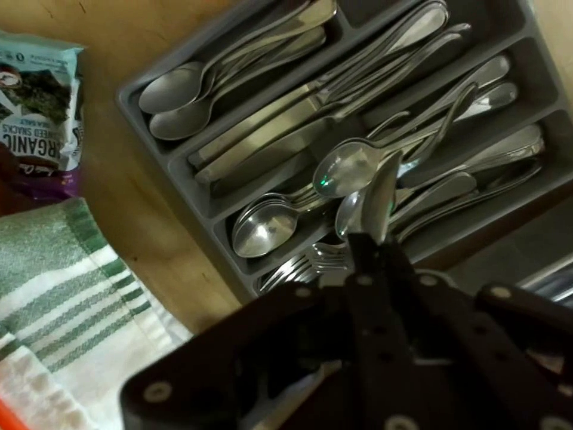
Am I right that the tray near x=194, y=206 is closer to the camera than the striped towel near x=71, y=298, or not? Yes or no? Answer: No.
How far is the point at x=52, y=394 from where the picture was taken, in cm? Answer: It's about 28 cm away.
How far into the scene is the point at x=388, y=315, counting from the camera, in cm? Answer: Somewhere near 10 cm.
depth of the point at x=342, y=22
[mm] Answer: 328 mm.
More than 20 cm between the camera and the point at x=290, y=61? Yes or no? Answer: Yes.
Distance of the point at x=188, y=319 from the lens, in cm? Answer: Close to 46 cm.
